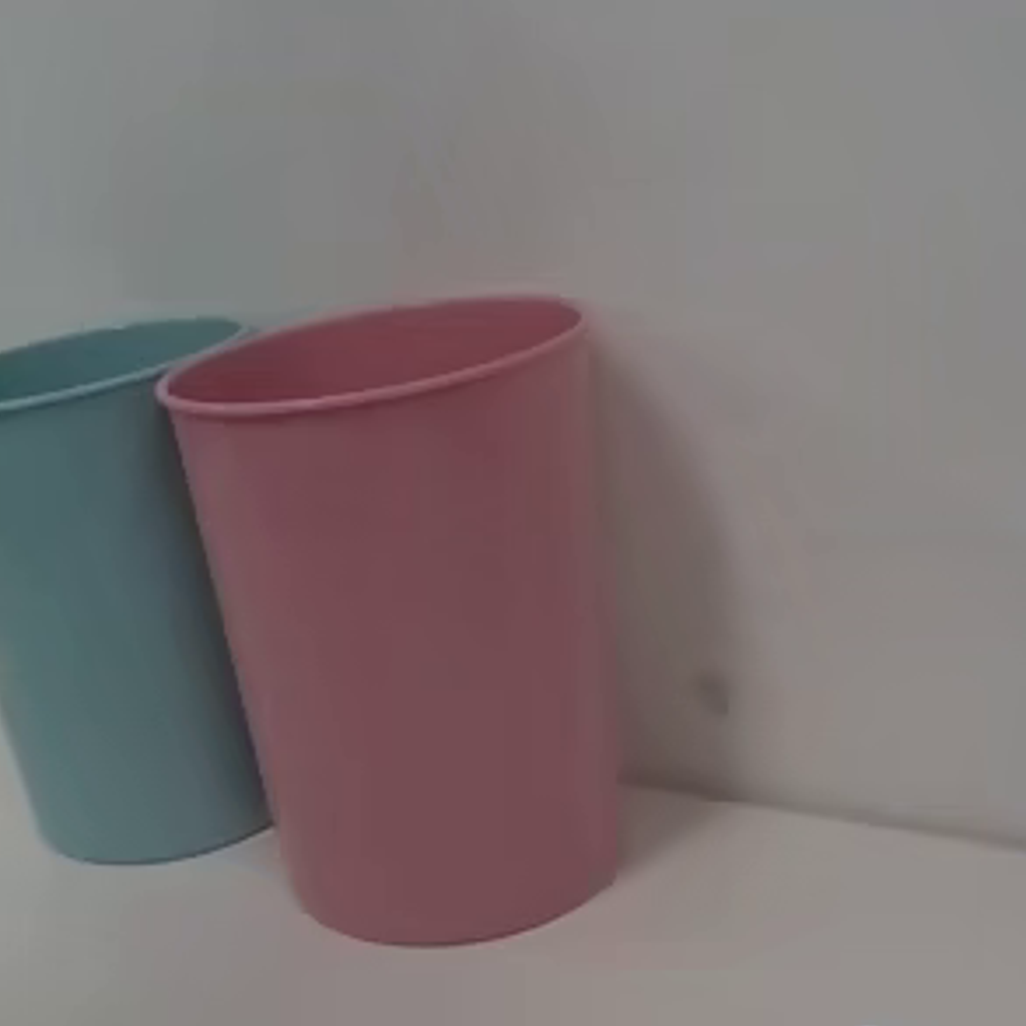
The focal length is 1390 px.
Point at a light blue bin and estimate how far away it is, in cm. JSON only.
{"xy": [89, 590], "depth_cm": 58.8}
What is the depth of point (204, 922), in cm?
58.5
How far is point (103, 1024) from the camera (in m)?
0.532
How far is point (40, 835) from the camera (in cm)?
68.2
